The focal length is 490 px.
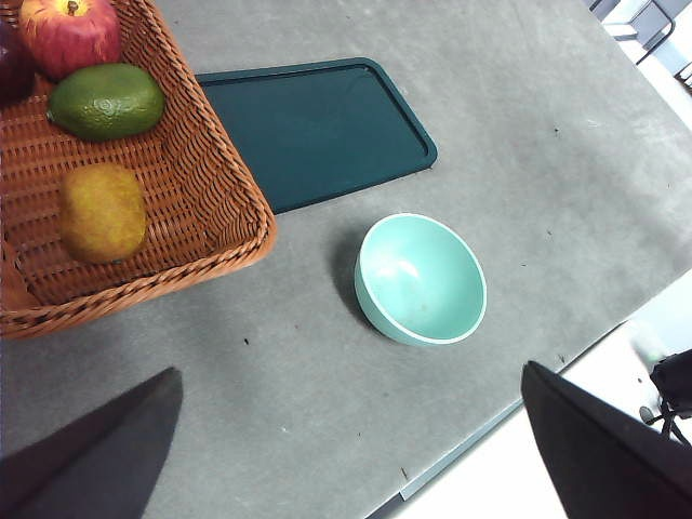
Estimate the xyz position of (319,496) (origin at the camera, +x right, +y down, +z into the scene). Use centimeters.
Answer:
(-2.4, 16.7, 34.7)

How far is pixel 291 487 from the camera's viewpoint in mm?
343

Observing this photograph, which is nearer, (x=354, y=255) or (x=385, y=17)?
(x=354, y=255)

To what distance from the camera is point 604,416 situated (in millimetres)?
92

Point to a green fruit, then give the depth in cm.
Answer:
[106,102], 36.3 cm

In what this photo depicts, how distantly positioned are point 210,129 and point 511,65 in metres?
0.537

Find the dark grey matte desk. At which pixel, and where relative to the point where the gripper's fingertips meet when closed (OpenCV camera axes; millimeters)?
[324,380], offset (-24, 66, 266)

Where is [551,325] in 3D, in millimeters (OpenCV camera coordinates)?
(207, 69, 517)

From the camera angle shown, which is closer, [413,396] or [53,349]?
[53,349]

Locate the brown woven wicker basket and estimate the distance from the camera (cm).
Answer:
(207,185), 39.0 cm

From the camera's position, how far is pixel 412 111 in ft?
1.911

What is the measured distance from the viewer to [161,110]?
0.396 m

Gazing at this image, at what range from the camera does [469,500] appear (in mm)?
392

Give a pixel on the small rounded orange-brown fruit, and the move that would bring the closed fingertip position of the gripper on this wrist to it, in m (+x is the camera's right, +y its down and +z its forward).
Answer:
[104, 213], offset (-0.164, -0.060, 0.199)

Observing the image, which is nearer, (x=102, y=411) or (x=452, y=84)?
(x=102, y=411)

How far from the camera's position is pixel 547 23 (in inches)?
33.80

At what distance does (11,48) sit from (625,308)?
2.096 ft

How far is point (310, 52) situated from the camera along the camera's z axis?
570 mm

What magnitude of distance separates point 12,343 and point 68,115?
0.166 metres

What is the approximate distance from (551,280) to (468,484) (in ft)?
0.836

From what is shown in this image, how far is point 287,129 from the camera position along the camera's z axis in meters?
0.495
